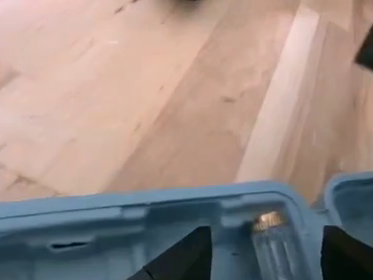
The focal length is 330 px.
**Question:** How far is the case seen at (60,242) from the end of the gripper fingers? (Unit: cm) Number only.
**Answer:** 6.5

